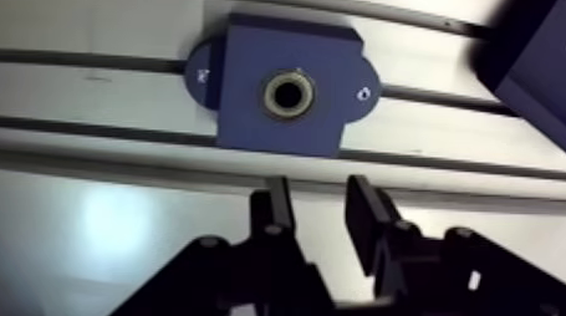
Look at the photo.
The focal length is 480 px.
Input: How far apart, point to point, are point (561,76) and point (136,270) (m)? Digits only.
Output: 0.350
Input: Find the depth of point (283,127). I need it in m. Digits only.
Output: 0.279
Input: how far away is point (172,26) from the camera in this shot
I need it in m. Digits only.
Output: 0.264
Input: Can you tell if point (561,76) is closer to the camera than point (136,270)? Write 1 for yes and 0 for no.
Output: 1
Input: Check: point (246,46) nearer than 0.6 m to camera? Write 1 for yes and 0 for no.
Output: 1
